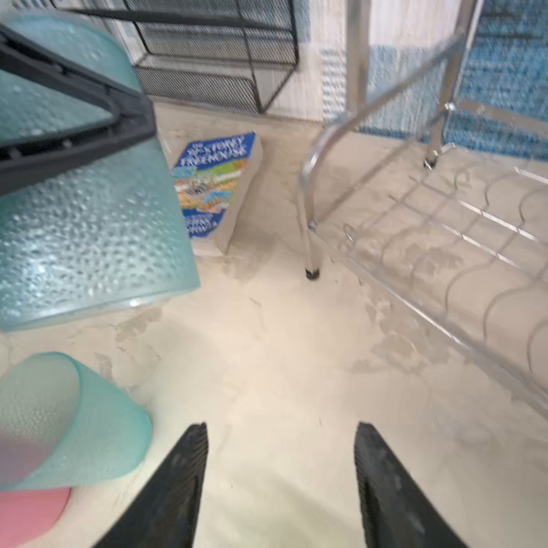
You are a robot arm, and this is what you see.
Would a gripper starting at the right edge of the image have more or less risk of hitting the teal cup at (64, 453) than one at the left edge? -> less
From the camera's own point of view, is the teal cup toward its right or left? -> left
